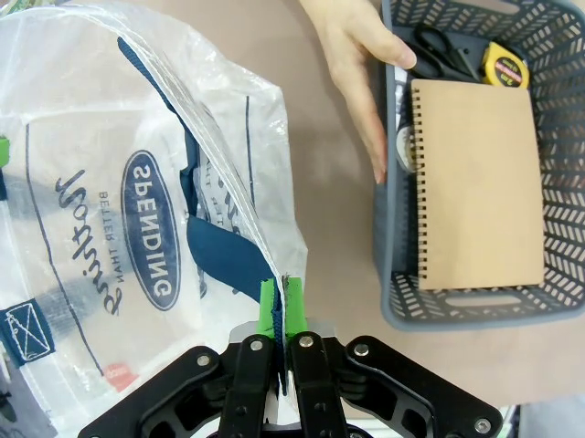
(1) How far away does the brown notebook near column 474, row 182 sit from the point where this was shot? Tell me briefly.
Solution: The brown notebook near column 474, row 182 is at a depth of 11.3 inches.
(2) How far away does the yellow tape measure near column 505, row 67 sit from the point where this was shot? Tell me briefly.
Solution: The yellow tape measure near column 505, row 67 is at a depth of 10.9 inches.
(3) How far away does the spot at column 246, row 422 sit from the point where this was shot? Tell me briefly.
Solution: The spot at column 246, row 422 is at a depth of 2.7 inches.
